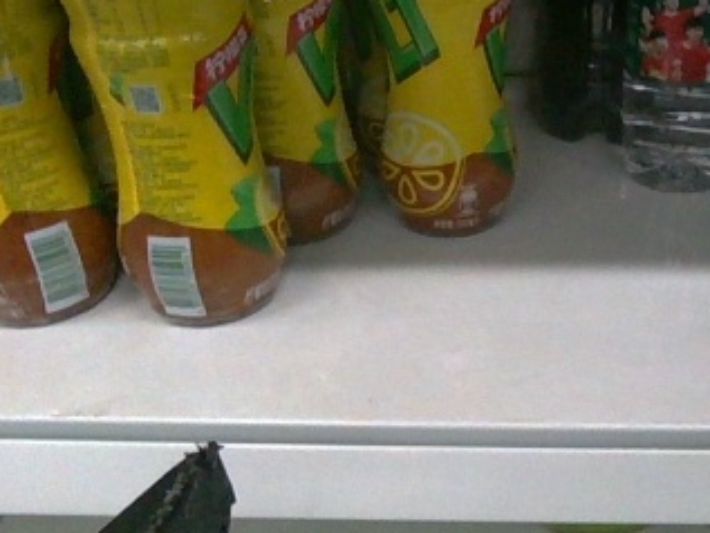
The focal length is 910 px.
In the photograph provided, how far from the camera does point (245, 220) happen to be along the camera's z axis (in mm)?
371

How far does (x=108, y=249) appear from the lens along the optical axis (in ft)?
1.316

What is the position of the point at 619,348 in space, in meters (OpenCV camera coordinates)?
(0.106, 0.033, 0.352)

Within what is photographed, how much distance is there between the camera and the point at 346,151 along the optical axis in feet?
1.433

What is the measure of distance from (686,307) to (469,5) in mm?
160

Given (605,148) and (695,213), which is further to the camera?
(605,148)

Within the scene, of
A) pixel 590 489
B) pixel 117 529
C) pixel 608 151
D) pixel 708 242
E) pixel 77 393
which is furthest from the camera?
pixel 608 151

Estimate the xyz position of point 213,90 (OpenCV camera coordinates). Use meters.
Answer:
(-0.050, -0.064, 0.343)

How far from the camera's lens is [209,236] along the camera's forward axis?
365mm

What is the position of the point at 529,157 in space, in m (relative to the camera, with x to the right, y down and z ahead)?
(0.102, -0.064, 0.520)

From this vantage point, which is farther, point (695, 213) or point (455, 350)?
point (695, 213)

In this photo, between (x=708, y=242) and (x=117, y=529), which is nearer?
(x=117, y=529)

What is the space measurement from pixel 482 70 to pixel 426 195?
64 mm

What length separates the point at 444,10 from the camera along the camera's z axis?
382 millimetres

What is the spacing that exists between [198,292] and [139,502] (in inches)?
11.26

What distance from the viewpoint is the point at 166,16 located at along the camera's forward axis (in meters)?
0.324

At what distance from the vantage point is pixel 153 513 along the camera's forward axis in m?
0.089

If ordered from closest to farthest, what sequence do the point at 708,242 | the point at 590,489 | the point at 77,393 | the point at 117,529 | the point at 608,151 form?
the point at 117,529 < the point at 590,489 < the point at 77,393 < the point at 708,242 < the point at 608,151

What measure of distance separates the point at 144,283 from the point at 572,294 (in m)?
0.178

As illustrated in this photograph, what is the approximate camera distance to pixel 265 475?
33.0 cm

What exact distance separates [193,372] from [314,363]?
4.6 centimetres

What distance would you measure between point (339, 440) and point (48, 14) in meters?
0.190

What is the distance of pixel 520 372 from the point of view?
1.127 ft
